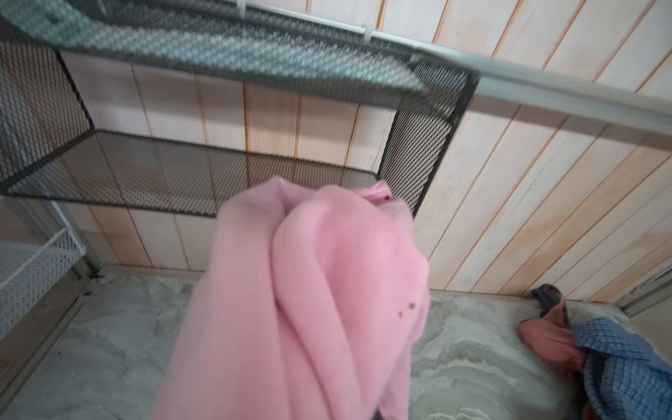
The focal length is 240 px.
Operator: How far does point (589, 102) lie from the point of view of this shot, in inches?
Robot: 10.3 in.
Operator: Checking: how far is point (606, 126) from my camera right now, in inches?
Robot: 12.8 in.
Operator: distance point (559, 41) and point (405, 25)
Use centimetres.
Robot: 17.9 cm.
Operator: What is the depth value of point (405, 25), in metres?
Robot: 0.248 m.
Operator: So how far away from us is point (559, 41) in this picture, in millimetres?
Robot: 264 mm.
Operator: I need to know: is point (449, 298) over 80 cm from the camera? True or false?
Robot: False.
